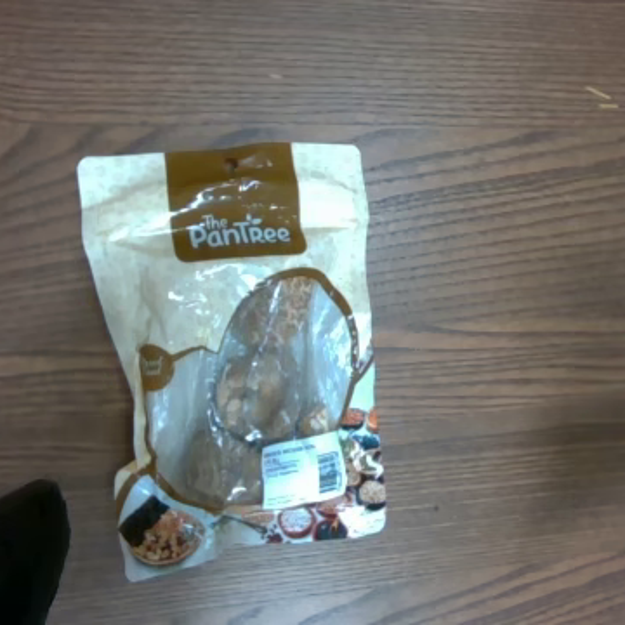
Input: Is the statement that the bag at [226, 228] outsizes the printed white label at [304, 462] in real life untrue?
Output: no
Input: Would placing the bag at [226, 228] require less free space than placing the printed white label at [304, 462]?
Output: no
